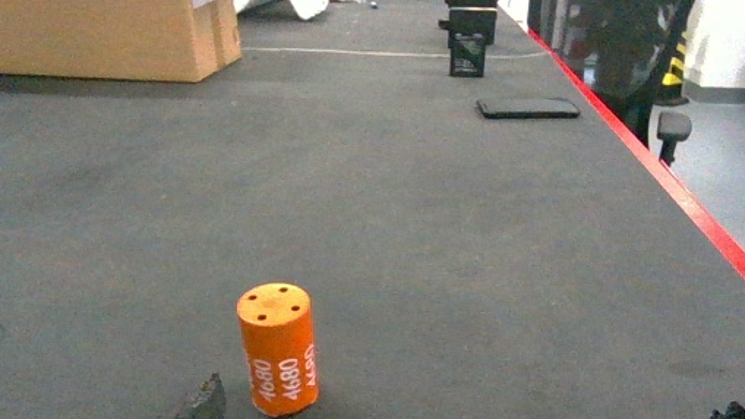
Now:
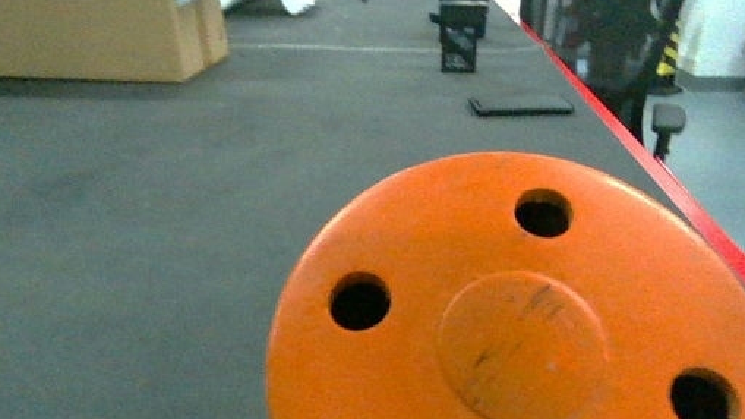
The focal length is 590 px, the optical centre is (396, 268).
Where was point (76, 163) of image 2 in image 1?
[94, 156]
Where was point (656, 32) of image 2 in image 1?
[663, 43]
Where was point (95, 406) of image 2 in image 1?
[117, 379]
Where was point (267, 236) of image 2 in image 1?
[280, 227]
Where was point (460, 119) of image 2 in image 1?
[468, 120]
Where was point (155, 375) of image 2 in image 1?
[174, 353]
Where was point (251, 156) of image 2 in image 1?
[264, 152]
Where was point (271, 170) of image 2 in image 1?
[284, 166]
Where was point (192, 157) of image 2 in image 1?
[207, 152]
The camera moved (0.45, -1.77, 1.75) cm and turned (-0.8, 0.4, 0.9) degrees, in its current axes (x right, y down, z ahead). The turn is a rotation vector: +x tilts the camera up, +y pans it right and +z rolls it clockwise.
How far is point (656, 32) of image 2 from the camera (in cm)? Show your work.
In image 1: (663, 43)
Lens distortion: small
Corrected for the turn = (663, 43) rotated by (0.8, -0.4, -0.9) degrees = (656, 30)
Disparity in y = 30 - 32 = -2 px, too small to triangulate
Depth by eye ≈ 174.2 cm
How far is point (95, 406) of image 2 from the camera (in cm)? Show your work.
In image 1: (117, 379)
Lens distortion: small
Corrected for the turn = (117, 379) rotated by (0.8, -0.4, -0.9) degrees = (114, 375)
Disparity in y = 375 - 406 = -31 px
Pixels from centre = 375 - 268 = 107 px
Depth = (focal length · move down - pixels from centre · move ahead) / disparity = (590 · (-1.77) - 107 · 1.75) / (-31) = (-1044.3 - 187.25) / (-31) = -1231.55 / (-31) = 39.7 cm
